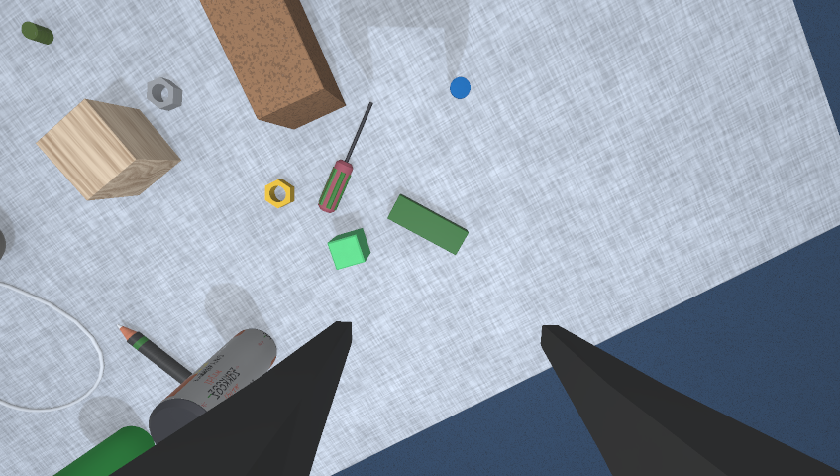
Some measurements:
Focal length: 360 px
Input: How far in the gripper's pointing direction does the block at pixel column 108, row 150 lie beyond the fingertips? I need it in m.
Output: 0.212 m
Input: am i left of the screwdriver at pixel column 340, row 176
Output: No
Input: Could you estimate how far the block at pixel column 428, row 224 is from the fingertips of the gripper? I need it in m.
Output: 0.252 m
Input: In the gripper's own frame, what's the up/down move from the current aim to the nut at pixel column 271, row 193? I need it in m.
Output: Up by 0.031 m
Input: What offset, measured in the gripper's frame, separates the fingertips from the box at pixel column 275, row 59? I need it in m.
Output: Left by 0.120 m; up by 0.138 m; forward by 0.186 m
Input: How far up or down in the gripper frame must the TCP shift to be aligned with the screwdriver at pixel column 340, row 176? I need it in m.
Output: Up by 0.049 m
